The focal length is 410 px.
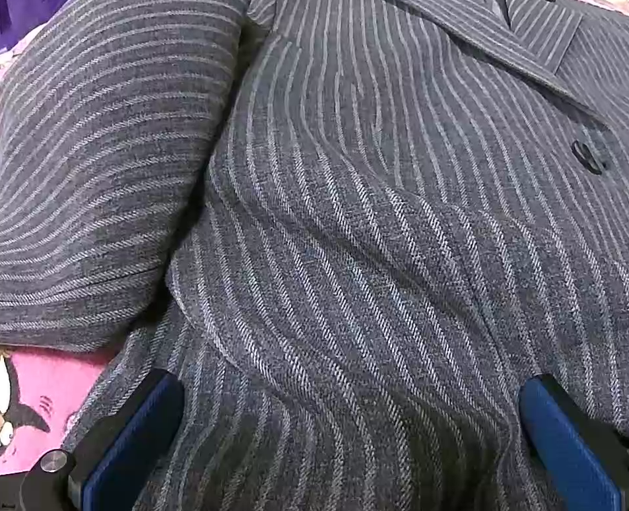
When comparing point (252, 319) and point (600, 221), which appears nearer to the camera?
point (252, 319)

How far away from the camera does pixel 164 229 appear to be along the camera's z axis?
114 mm

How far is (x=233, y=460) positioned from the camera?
0.289ft

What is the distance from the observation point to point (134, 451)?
7.6cm

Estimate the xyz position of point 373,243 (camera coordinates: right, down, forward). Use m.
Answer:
(0.015, -0.003, 0.105)

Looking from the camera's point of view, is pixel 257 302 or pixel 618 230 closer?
pixel 257 302

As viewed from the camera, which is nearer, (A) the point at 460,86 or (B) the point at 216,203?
(B) the point at 216,203

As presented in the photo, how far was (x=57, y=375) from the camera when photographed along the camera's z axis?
10.6 cm

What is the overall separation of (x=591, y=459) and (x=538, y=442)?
0.076 ft

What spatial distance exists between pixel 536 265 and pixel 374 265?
4.3 centimetres

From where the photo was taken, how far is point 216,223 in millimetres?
123

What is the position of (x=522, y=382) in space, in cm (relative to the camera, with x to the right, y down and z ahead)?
(5.6, 3.4, 9.6)

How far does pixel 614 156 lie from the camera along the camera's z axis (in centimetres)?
16.4

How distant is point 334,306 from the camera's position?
106mm

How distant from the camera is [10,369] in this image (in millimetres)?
105

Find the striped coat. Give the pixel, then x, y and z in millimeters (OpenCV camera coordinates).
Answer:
(391, 233), at (20, -6, 103)

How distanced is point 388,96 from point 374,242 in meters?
0.10

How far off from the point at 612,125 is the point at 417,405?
210 millimetres
